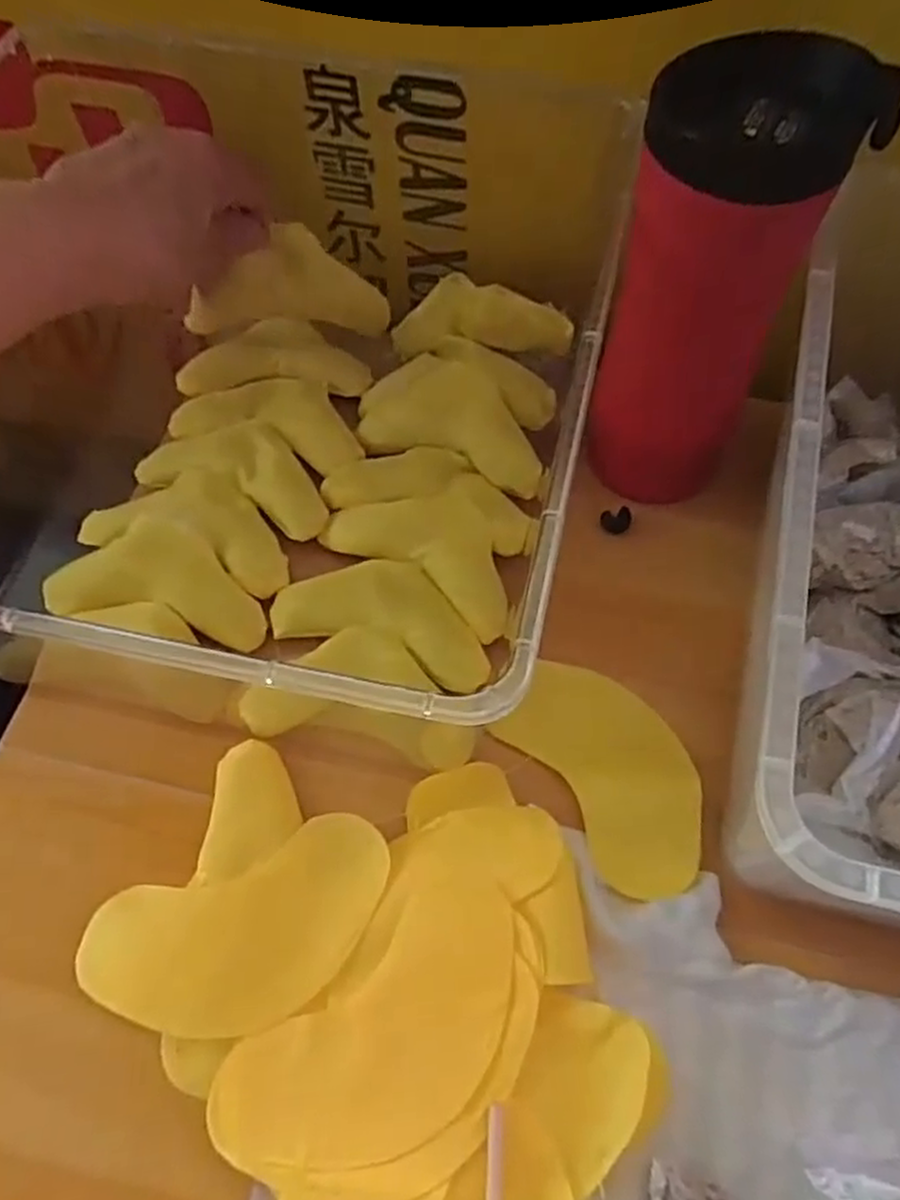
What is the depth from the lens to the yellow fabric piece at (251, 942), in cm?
30.6
